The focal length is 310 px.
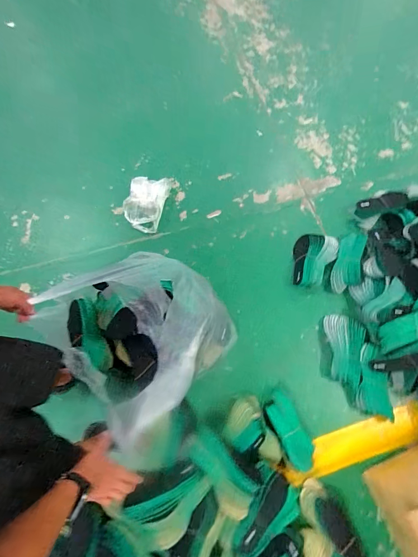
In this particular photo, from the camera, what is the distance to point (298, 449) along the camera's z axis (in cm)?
121.9

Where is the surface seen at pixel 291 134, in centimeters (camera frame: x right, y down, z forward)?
(48.0, -83.9, 182.8)

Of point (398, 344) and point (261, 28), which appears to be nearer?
point (398, 344)

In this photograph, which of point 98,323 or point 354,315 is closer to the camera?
point 98,323

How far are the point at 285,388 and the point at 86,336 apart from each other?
0.818 metres

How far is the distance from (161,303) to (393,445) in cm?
112.8

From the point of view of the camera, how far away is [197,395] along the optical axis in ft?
4.171

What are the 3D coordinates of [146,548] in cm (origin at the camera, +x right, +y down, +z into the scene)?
(-20.3, 87.1, 101.1)

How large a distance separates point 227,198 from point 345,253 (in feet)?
2.166

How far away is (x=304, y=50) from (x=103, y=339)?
7.859ft

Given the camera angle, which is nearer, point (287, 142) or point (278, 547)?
point (278, 547)

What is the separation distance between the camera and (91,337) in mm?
1061

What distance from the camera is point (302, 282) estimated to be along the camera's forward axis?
4.819 ft

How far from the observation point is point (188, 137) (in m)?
1.932

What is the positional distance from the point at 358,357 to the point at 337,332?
0.130 m

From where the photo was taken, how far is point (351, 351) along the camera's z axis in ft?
4.411

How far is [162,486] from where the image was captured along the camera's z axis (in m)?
1.018

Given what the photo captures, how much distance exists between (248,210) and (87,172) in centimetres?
93.6

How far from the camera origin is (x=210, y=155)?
1800mm

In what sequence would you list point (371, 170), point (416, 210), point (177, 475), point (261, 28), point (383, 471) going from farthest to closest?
point (261, 28), point (371, 170), point (416, 210), point (383, 471), point (177, 475)

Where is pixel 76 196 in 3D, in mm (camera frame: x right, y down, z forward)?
(-706, -440, 1676)

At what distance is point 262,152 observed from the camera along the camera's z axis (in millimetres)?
1785

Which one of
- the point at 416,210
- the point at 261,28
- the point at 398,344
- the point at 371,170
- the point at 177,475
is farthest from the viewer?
the point at 261,28
